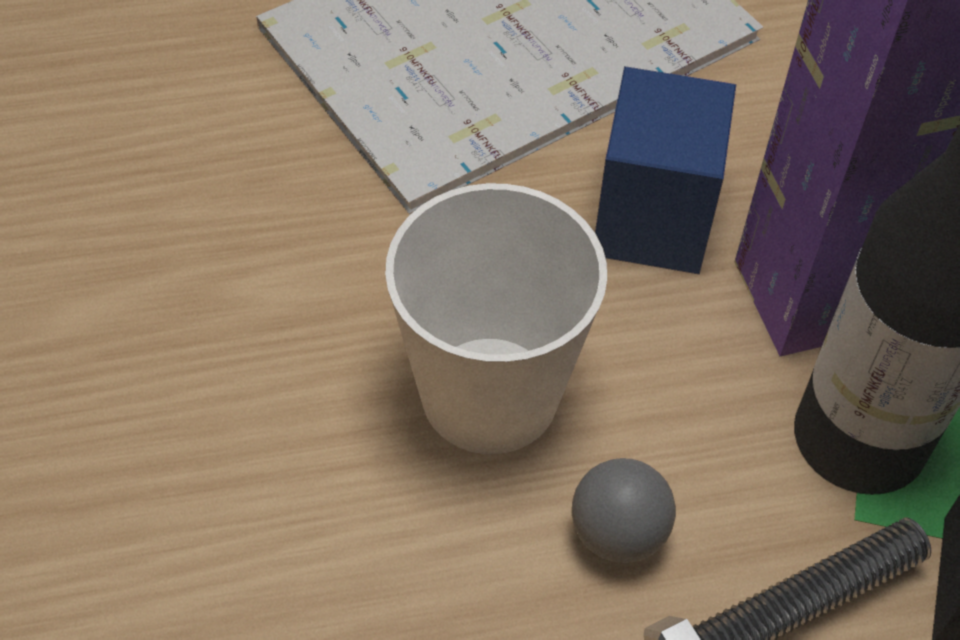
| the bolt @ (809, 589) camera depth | 56.0 centimetres |
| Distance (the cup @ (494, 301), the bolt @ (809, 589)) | 18.4 centimetres |
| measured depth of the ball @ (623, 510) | 55.9 centimetres |
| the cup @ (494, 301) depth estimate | 63.0 centimetres |
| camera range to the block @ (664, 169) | 62.1 centimetres |
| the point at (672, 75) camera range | 65.2 centimetres |
